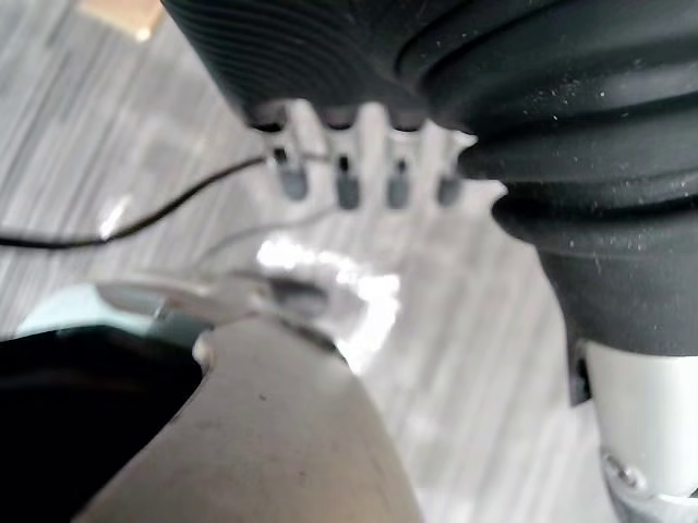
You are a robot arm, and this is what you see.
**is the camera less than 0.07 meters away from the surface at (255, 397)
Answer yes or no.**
no

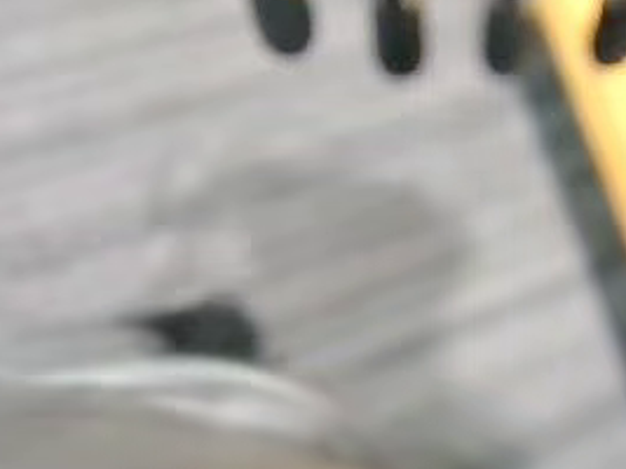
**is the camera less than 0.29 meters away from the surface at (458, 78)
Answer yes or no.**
no

